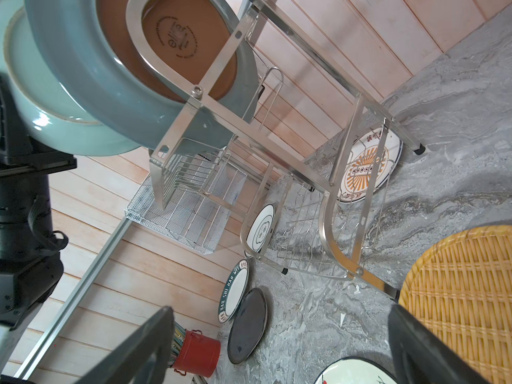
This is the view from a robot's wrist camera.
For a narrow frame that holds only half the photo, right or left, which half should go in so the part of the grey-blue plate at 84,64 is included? left
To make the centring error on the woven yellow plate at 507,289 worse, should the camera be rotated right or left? left
